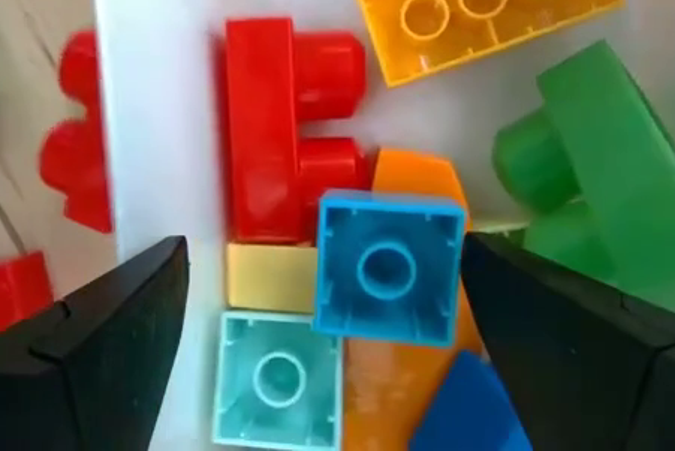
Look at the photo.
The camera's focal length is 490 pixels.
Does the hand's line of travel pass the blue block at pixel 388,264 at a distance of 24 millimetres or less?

Yes

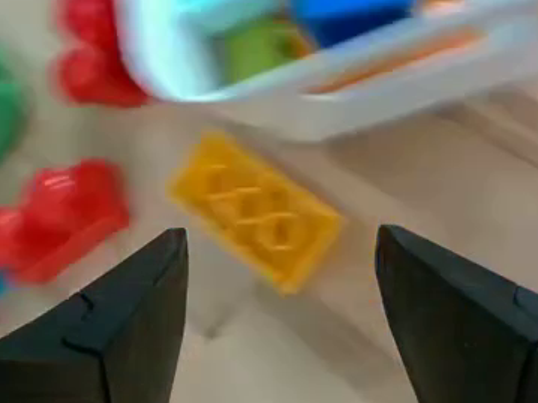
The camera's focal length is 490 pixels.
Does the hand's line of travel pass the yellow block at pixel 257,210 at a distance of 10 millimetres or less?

No

